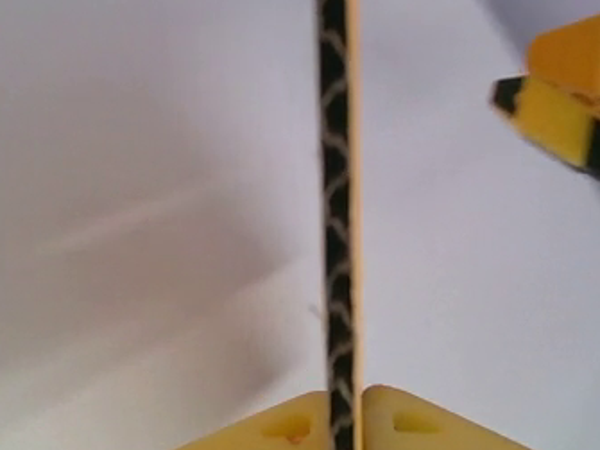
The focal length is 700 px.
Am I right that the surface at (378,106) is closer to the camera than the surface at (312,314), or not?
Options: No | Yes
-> No
